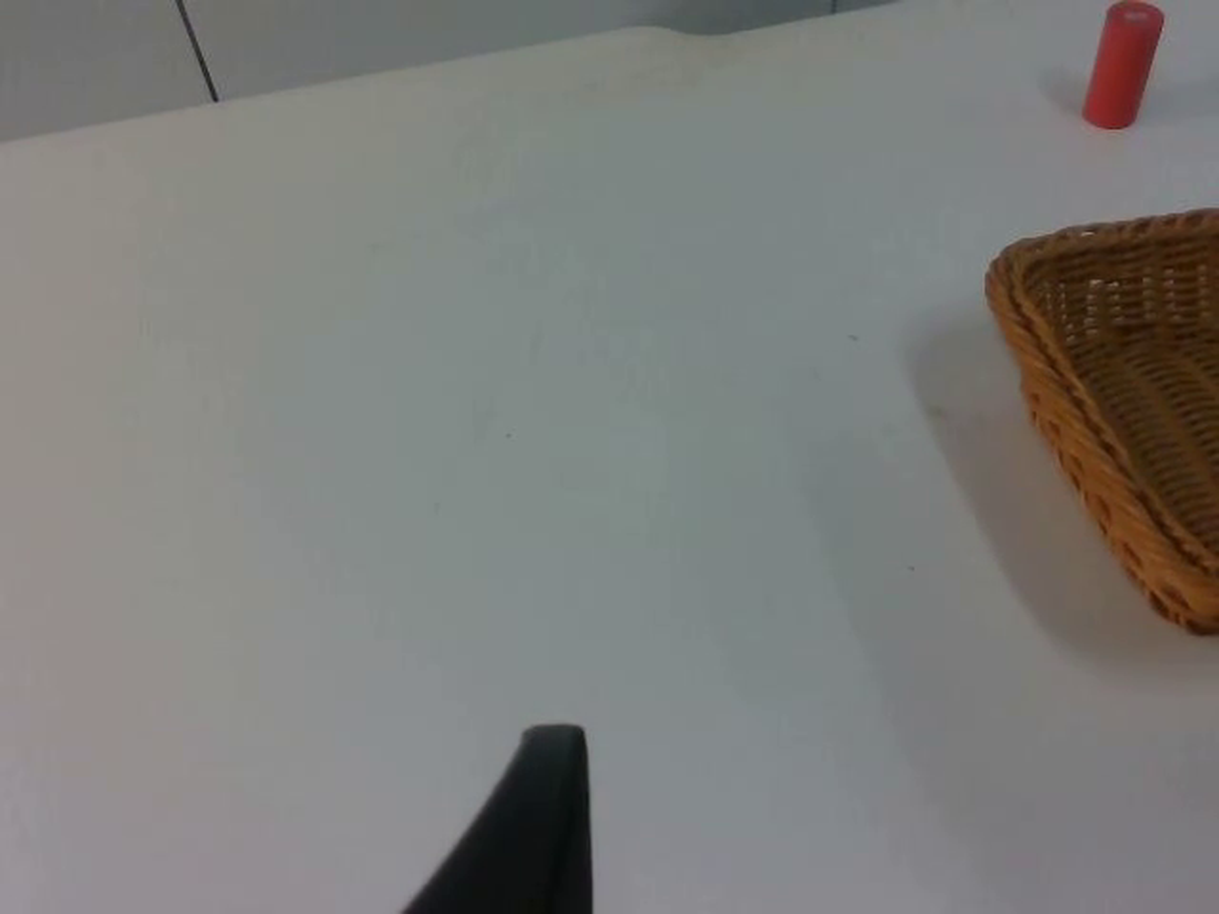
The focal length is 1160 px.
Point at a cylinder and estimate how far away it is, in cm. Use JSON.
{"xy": [1122, 65], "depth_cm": 64.0}
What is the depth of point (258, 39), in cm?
74.0
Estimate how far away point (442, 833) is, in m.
0.419
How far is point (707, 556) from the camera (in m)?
0.492
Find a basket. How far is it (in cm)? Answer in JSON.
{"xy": [1067, 408], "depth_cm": 44.7}
